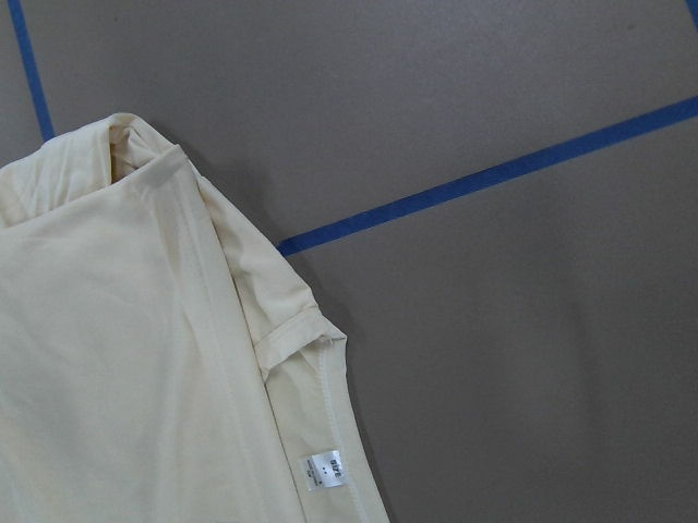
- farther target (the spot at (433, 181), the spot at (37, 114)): The spot at (37, 114)
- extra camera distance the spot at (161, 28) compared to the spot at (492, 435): 5.5 centimetres
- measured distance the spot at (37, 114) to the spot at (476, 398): 35.0 centimetres
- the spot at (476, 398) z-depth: 28.1 centimetres
